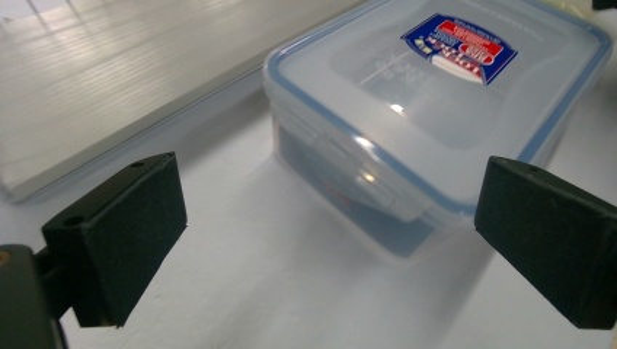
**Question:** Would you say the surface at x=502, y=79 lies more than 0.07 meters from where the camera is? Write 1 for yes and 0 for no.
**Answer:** 1

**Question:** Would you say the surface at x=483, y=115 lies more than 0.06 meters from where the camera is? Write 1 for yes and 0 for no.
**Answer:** 1

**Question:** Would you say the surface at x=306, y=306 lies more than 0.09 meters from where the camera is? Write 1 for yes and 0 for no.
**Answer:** 1

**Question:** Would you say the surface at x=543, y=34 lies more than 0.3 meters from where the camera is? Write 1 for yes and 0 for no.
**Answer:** 0

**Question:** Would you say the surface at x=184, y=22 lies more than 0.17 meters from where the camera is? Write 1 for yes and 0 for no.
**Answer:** 1

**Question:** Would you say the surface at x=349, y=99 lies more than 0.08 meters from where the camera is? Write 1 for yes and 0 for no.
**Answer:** 1

